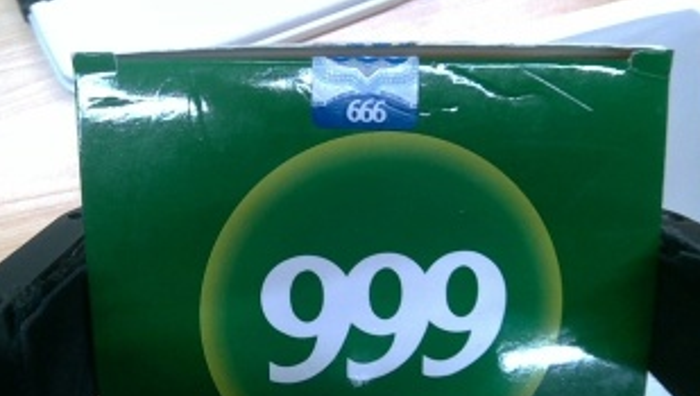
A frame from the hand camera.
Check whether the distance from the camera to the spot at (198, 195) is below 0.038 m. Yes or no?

no

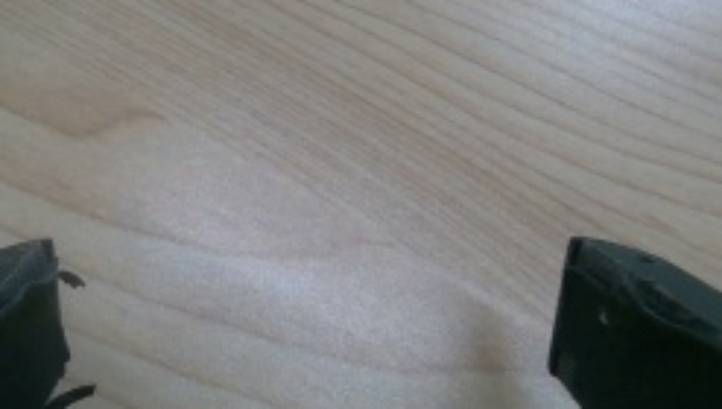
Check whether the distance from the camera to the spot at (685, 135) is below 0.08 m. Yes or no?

no

